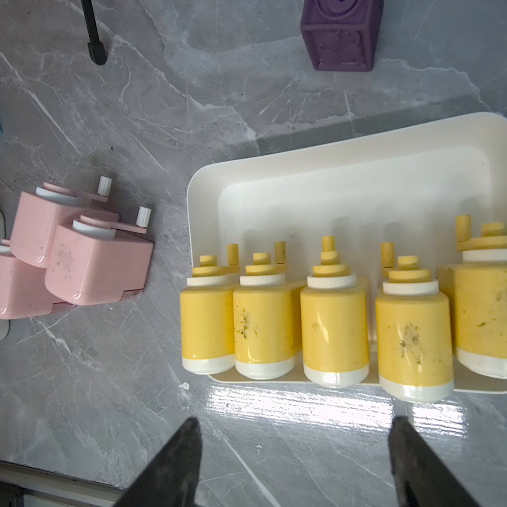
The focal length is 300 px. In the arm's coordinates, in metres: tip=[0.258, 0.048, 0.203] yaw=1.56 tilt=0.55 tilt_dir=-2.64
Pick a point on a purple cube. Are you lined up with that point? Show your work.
Purple cube: pixel (339, 27)
Spot straight below the gripper: (344, 346)
Gap right in the image ≈ -0.008 m
Gap up in the image ≈ 0.219 m
Image right, in the arm's axes = (cos(yaw), sin(yaw)) = (cos(1.56), sin(1.56)) = (0.011, 1.000)
Image up, in the arm's axes = (-sin(yaw), cos(yaw)) = (-1.000, 0.011)
Move = gap right × image right + gap up × image up = -0.008 × (0.011, 1.000) + 0.219 × (-1.000, 0.011) = (-0.219, -0.006) m
New position = tip + move = (0.258, 0.048) + (-0.219, -0.006) = (0.039, 0.042) m
Length of the move = √((-0.219)² + (-0.006)²) = 0.219 m
Lined up (within 0.02 m)? 0.219 ≥ 0.02, so no
